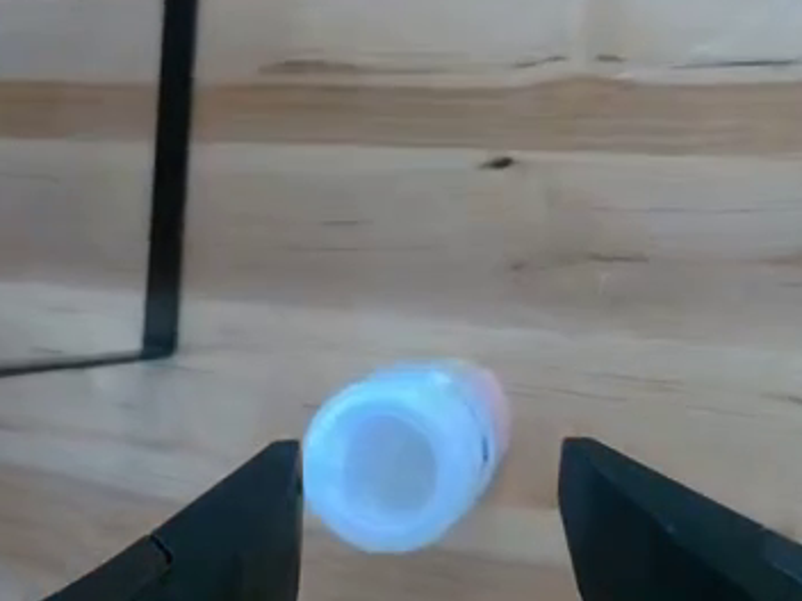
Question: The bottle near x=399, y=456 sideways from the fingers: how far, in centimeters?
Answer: 0.6 left

